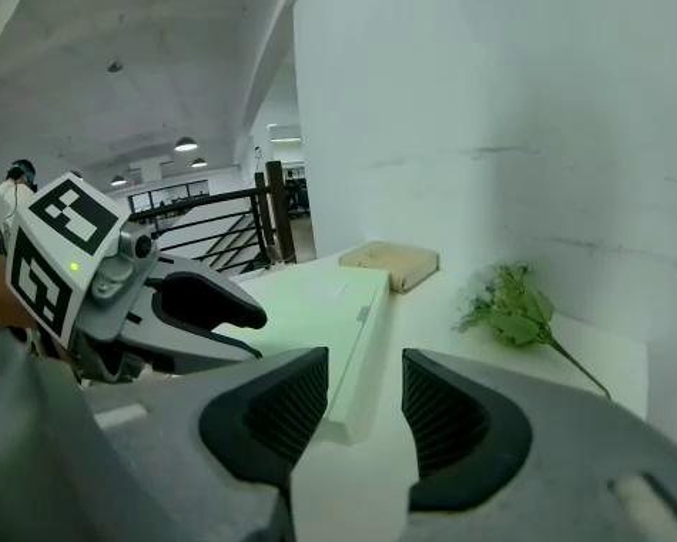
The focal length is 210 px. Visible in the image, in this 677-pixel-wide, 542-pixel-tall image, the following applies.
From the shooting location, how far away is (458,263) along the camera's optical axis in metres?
0.473

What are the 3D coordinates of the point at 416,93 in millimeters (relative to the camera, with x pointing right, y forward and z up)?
(188, 404, 446)

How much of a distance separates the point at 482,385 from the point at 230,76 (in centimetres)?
500.3

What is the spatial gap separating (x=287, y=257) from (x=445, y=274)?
2536mm

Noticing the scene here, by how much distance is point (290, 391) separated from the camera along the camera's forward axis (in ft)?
0.253

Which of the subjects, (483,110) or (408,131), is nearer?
(483,110)

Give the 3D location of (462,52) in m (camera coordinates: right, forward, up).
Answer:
(0.248, 0.261, 0.455)

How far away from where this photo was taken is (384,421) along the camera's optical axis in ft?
0.733

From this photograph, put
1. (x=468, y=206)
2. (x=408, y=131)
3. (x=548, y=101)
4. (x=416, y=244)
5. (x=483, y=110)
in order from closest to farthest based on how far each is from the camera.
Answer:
(x=548, y=101)
(x=483, y=110)
(x=468, y=206)
(x=408, y=131)
(x=416, y=244)

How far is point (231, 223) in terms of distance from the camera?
3.100 m

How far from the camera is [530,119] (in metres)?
0.222

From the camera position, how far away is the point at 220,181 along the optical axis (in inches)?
183.05

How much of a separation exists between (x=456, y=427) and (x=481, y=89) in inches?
20.47

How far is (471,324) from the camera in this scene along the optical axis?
32.4 cm

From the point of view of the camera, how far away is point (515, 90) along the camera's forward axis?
220 millimetres

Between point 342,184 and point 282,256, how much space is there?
211.6cm

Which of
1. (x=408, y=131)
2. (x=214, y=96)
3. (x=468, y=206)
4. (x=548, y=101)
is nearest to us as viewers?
(x=548, y=101)

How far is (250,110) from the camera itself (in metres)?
3.082

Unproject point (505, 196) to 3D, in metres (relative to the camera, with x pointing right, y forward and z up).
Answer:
(0.320, 0.320, 0.138)

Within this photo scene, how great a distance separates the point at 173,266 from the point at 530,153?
1.706 feet

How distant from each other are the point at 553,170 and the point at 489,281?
22.6 centimetres

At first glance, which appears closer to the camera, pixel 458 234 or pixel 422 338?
pixel 422 338
